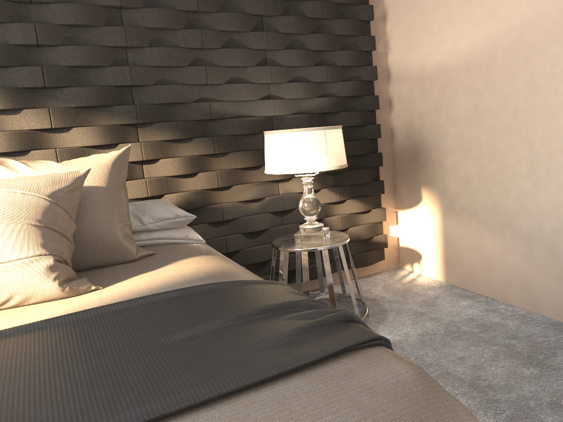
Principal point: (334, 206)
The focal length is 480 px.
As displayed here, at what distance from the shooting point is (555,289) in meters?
2.54

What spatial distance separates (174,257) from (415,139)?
1939mm

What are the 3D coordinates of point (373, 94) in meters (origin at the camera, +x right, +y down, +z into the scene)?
(0.27, -0.78, 3.39)

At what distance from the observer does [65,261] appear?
1585 millimetres

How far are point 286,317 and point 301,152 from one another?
1.33m

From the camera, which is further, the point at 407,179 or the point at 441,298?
the point at 407,179

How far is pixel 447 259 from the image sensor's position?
324cm

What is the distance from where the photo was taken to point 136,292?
61.4 inches

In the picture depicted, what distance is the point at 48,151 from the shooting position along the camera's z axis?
2.38 metres

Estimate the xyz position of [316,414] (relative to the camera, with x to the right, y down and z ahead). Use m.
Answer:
(-0.04, 0.39, 0.91)

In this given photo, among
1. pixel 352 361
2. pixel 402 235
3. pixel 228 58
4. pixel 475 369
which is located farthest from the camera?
pixel 402 235

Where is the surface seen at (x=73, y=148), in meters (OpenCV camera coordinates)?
(-1.32, -0.29, 2.45)

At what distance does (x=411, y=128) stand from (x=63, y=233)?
7.69 feet

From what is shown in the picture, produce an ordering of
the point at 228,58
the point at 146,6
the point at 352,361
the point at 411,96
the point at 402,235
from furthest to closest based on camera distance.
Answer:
the point at 402,235
the point at 411,96
the point at 228,58
the point at 146,6
the point at 352,361

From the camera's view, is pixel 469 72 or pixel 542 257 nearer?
pixel 542 257

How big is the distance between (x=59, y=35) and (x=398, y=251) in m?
2.56

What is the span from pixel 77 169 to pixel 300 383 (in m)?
1.44

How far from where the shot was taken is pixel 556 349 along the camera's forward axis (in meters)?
2.26

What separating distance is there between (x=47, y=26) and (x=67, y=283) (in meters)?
1.47

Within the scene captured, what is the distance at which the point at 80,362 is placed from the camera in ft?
3.45

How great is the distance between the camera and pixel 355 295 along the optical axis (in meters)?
3.18

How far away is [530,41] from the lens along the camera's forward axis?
2455mm

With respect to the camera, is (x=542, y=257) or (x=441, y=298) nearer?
(x=542, y=257)
